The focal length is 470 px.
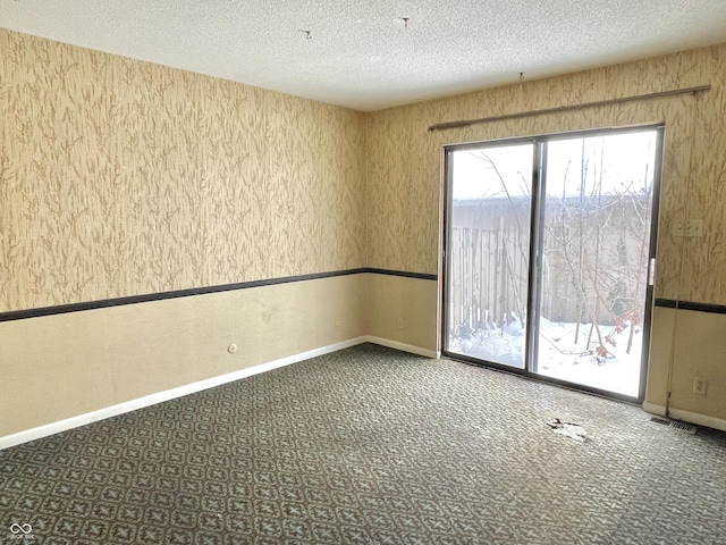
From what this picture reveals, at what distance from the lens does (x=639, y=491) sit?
2451mm

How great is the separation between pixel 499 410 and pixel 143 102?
342cm

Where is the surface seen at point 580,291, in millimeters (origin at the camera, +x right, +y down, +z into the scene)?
(1758, 151, 3791)

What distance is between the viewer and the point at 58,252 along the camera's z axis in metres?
3.05

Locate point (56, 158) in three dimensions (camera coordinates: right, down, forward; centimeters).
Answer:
(-197, -73, 301)

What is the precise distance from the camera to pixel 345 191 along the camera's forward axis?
491cm

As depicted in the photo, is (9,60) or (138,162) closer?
(9,60)

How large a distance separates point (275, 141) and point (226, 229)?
0.95 m

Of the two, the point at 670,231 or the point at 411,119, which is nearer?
the point at 670,231

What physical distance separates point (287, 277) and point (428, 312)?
1446 millimetres

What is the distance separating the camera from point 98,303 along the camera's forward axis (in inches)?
127

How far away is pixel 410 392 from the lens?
3787 mm

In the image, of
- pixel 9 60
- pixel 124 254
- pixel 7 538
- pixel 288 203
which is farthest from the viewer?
pixel 288 203

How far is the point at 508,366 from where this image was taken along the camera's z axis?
4.23 m

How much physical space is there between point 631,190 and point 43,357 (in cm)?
424

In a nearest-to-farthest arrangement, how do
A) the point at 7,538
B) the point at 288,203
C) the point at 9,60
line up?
the point at 7,538
the point at 9,60
the point at 288,203

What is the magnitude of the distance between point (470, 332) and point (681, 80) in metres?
2.59

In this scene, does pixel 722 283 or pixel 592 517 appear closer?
pixel 592 517

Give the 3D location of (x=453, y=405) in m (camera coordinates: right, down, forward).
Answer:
(0.68, 1.00, 3.52)

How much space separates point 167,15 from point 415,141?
8.59 feet

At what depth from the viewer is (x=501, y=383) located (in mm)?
3982

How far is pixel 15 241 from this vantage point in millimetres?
2877

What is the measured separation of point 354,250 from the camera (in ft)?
16.6
